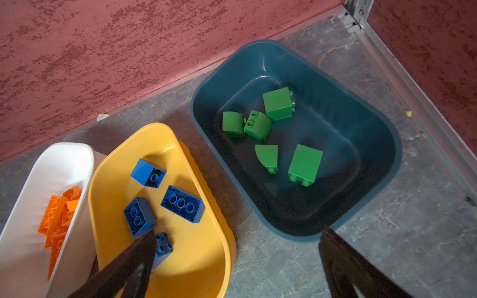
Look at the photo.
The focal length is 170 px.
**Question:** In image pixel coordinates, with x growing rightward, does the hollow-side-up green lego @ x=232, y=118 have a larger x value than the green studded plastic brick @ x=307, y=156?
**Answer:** no

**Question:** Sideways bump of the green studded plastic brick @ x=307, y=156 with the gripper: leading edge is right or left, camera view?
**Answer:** right

